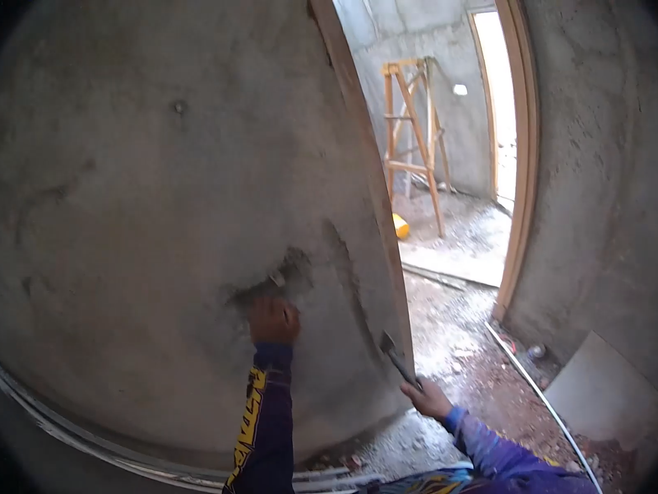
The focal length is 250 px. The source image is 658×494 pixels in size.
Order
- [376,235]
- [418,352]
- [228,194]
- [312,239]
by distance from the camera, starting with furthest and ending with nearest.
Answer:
1. [418,352]
2. [376,235]
3. [312,239]
4. [228,194]

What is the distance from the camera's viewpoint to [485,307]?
151.7cm

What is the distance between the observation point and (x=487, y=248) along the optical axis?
6.315 feet

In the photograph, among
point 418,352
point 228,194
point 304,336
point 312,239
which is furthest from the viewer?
point 418,352

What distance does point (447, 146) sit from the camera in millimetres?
2481

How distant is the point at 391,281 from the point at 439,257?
1.709 m

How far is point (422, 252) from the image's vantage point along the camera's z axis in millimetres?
2199

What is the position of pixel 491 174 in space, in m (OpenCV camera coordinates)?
(1.679, -0.752, 2.149)

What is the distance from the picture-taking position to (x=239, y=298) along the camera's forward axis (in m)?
0.456

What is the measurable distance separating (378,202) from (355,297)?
23.6cm

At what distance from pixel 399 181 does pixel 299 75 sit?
2.891 m

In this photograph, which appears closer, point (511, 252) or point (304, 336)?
point (304, 336)

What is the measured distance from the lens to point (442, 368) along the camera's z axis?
1319mm

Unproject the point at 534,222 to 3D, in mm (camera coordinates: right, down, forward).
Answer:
(956, -109, 883)

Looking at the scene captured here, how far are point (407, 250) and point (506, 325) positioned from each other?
116.8 cm

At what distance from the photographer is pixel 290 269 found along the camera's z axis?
20.43 inches

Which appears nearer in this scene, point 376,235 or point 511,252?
point 376,235

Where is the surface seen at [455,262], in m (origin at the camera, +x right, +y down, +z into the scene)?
(1.080, 0.133, 1.976)

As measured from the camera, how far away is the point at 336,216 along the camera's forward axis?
18.15 inches

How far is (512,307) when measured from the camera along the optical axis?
119.1cm

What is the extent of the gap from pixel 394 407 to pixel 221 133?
4.446 feet

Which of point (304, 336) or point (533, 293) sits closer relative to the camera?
point (304, 336)

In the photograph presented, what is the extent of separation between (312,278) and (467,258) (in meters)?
1.874
